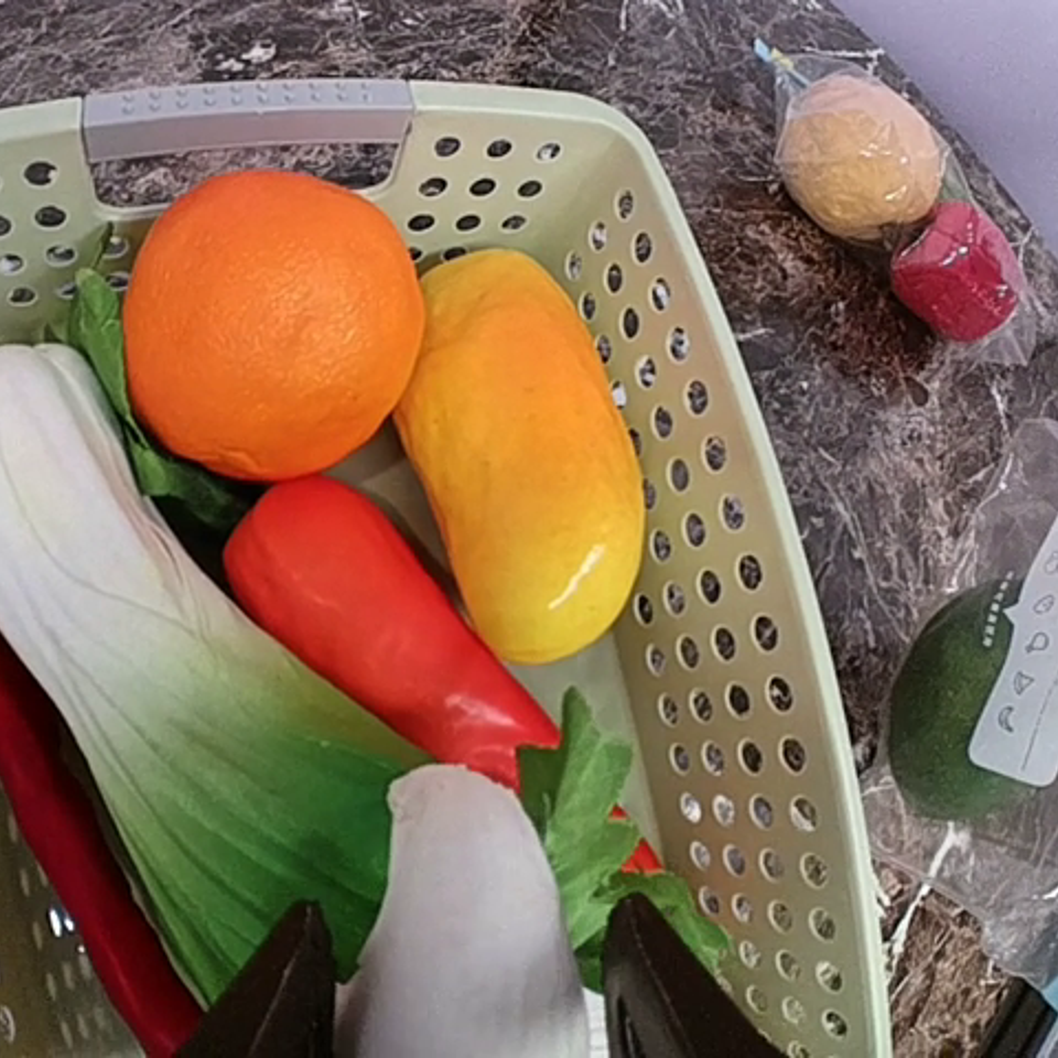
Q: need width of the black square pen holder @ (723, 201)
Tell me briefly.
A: There isn't a black square pen holder in this view.
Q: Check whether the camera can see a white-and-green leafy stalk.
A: Yes.
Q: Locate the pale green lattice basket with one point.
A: (763, 728)
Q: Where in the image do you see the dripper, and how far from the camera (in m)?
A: I can't see the dripper here.
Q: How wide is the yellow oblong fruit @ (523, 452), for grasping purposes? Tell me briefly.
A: In reality, the yellow oblong fruit @ (523, 452) is 0.053 meters wide.
